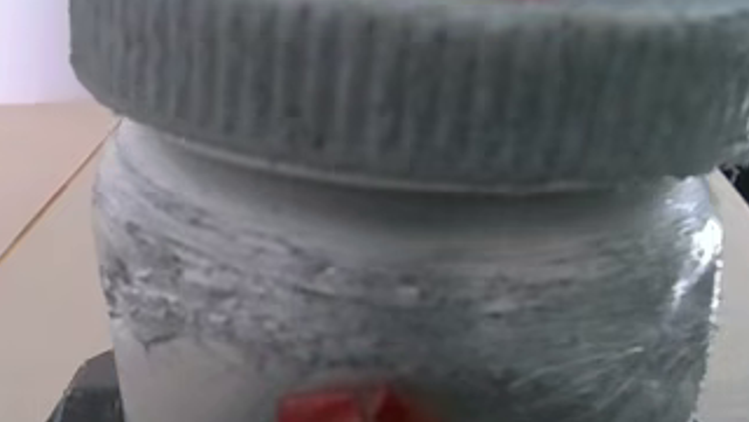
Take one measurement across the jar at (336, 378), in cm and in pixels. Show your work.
Actual span ≈ 4.0 cm
Endpoints: (120, 378), (701, 378)
Span in pixels = 701 - 120 = 581 px
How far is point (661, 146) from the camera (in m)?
0.05
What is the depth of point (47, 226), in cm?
53.2
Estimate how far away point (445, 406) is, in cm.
5.5
